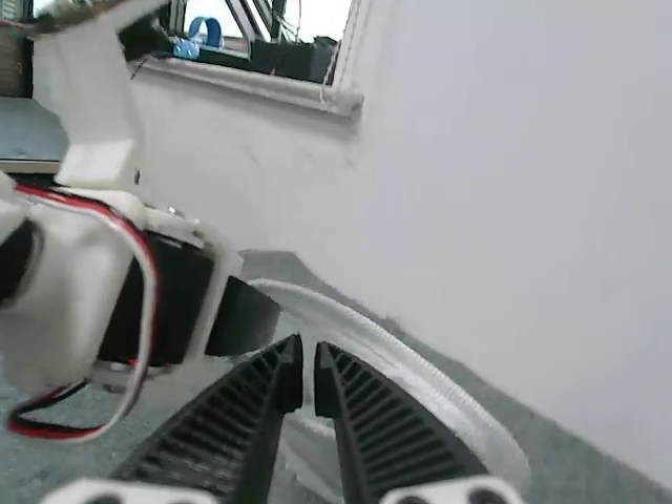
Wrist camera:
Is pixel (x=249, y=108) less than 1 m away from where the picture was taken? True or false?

true

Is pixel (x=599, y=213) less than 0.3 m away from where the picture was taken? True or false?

false

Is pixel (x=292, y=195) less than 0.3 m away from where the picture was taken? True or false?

false

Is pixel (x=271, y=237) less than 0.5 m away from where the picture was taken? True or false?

false

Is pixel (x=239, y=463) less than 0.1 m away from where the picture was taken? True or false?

true

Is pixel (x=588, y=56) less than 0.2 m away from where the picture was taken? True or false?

false

